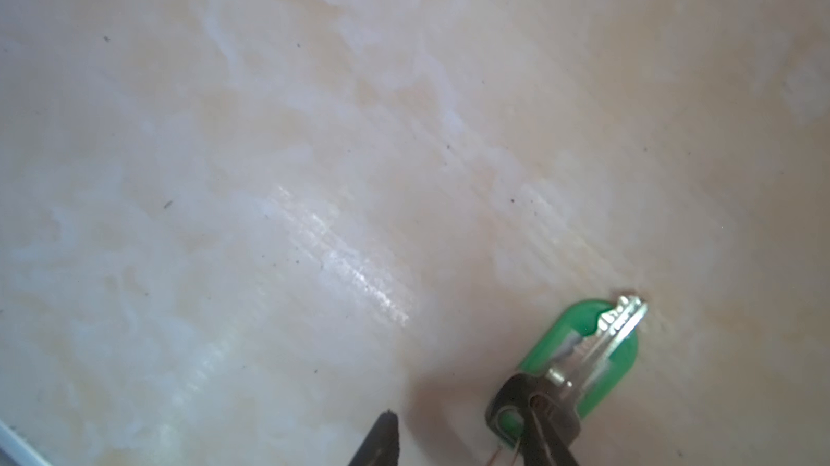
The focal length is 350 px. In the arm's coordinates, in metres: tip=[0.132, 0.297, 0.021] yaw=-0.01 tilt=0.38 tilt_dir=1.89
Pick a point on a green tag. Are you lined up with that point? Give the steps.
Green tag: at (618, 362)
Spot straight below the gripper: (460, 409)
Offset right in the picture ≈ 0.044 m
Offset up in the picture ≈ 0.016 m
Picture right, in the arm's axes = (cos(yaw), sin(yaw)) = (cos(-0.01), sin(-0.01)) = (1.000, -0.010)
Picture up, in the arm's axes = (-sin(yaw), cos(yaw)) = (0.010, 1.000)
Move = offset right × picture right + offset up × picture up = 0.044 × (1.000, -0.010) + 0.016 × (0.010, 1.000) = (0.044, 0.016) m
Target = tip + move = (0.132, 0.297) + (0.044, 0.016) = (0.176, 0.313) m
Distance to move = √(0.044² + 0.016²) = 0.047 m
Lined up (within 0.02 m)? 0.047 ≥ 0.02, so no
